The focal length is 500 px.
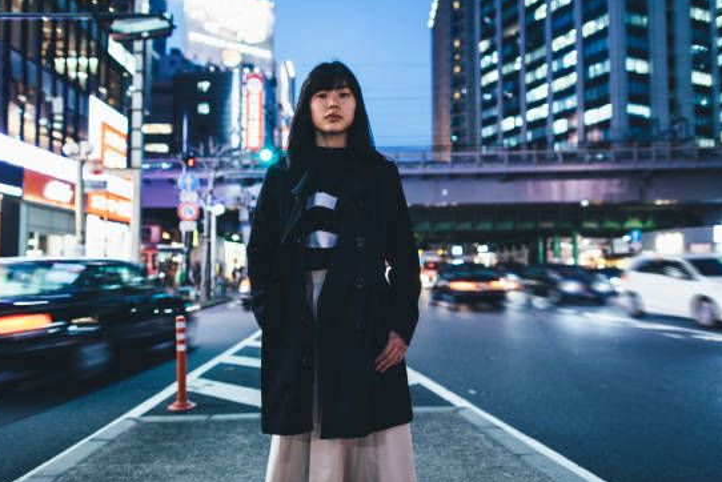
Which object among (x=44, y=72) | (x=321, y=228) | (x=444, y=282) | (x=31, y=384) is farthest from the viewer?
(x=44, y=72)

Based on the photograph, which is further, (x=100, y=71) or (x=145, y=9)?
(x=100, y=71)

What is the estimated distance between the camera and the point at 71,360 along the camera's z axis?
5.34 metres

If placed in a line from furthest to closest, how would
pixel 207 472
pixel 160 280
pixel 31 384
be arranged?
1. pixel 160 280
2. pixel 31 384
3. pixel 207 472

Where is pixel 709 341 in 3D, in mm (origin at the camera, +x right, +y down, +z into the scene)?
(6020, 1738, 8830)

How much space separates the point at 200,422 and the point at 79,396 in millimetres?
2076

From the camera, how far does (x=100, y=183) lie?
40.7 ft

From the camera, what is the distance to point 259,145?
4046 cm

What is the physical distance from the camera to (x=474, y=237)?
57.1m

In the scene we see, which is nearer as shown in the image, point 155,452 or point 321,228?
point 321,228

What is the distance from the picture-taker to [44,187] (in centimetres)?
1951

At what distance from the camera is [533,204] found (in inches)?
1234

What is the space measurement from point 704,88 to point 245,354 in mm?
94343

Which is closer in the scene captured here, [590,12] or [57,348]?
[57,348]

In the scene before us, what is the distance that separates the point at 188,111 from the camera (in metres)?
74.5

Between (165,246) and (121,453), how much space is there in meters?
34.1

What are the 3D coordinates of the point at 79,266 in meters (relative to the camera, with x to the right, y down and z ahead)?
(-3.46, 0.32, 6.03)

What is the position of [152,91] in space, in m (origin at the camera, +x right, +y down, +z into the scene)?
(-32.78, -23.56, 77.31)

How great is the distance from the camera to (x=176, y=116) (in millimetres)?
76404

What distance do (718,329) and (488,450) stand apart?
9084 millimetres

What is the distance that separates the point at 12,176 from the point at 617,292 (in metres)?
25.0

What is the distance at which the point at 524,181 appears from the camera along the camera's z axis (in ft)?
99.2

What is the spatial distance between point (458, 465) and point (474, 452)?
0.94 ft
